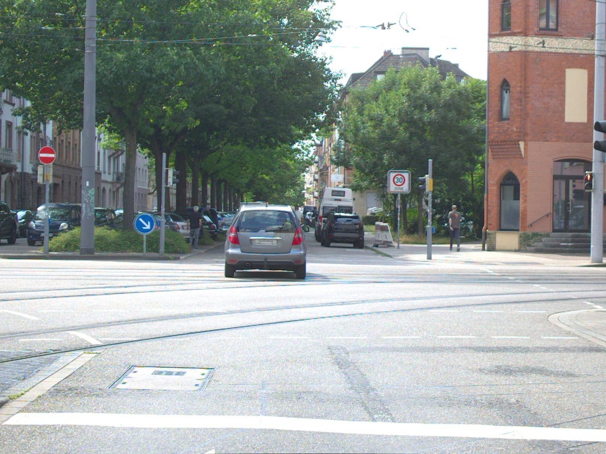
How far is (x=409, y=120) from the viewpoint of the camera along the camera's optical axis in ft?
235

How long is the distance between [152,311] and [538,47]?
34.3 metres

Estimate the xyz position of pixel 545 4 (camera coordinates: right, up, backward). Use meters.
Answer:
(9.25, 8.43, -49.39)

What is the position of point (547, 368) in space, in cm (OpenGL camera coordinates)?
(244, -140, -1297)

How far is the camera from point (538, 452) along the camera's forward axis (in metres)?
8.33

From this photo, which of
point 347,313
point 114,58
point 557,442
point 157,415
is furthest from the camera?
point 114,58

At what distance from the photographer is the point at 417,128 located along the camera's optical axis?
73.5 m

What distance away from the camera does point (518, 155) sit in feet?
164

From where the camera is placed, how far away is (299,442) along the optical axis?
8.32 m

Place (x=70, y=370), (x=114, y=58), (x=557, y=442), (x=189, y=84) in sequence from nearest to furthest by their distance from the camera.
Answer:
(x=557, y=442)
(x=70, y=370)
(x=114, y=58)
(x=189, y=84)

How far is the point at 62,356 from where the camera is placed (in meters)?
12.7

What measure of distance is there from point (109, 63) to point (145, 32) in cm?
478

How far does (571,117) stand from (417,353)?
37.2 metres

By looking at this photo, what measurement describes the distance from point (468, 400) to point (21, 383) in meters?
3.69

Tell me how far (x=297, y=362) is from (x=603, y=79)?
39.5m

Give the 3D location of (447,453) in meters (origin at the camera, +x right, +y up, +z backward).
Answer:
(0.92, -1.43, -8.21)

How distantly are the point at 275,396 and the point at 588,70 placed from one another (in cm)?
4161

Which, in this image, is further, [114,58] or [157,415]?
[114,58]

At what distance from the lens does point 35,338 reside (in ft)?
47.2

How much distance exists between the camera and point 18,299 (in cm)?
1983

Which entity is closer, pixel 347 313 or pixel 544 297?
pixel 347 313

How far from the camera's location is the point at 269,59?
163ft

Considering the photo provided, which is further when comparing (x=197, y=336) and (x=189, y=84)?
(x=189, y=84)
